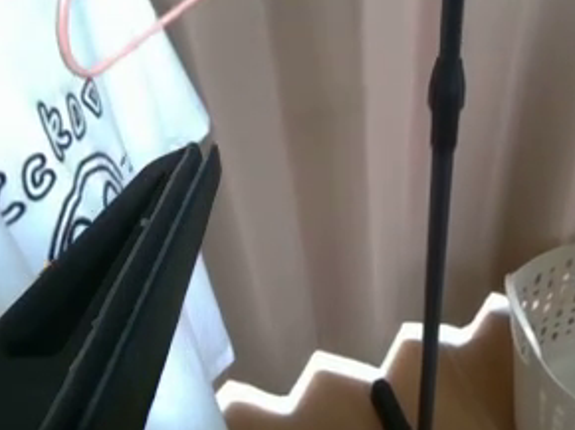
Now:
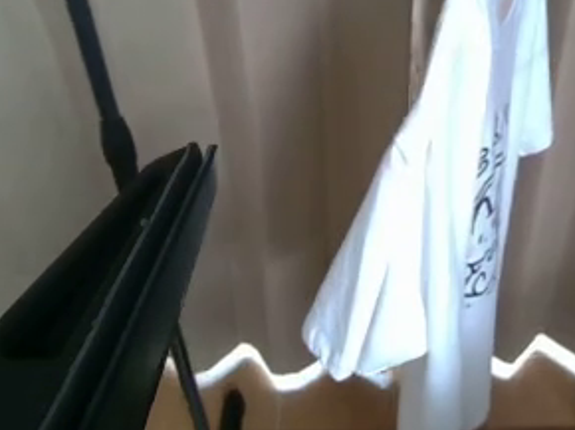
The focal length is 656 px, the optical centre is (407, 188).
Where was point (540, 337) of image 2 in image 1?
[316, 355]
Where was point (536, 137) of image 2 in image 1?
[187, 125]
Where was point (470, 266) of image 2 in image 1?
hidden
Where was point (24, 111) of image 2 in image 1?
out of view
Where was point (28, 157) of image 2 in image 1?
out of view
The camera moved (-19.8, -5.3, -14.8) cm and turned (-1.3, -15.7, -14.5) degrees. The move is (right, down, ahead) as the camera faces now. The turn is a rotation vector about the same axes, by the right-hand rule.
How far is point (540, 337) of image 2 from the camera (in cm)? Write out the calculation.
Match in image 1: (316, 355)
Lens distortion: small
Without the rotation = (316, 355) rotated by (1.3, 15.7, 14.5) degrees = (458, 333)
Parallax in x = 458 - 540 = -82 px
Pixels from centre = 458 - 407 = 51 px
Depth = (focal length * move right - pixels from centre * move ahead) / parallax = (656 * (-19.8) - 51 * (-14.8)) / (-82) = (-12988.8 - (-754.8)) / (-82) = -12234 / (-82) = 149.2 cm
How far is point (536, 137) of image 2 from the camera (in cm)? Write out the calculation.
Match in image 1: (187, 125)
Lens distortion: small
Without the rotation = (187, 125) rotated by (1.3, 15.7, 14.5) degrees = (396, 85)
Parallax in x = 396 - 536 = -140 px
Pixels from centre = 396 - 407 = -11 px
Depth = (focal length * move right - pixels from centre * move ahead) / parallax = (656 * (-19.8) - (-11) * (-14.8)) / (-140) = (-12988.8 - 162.8) / (-140) = -13151.6 / (-140) = 93.9 cm
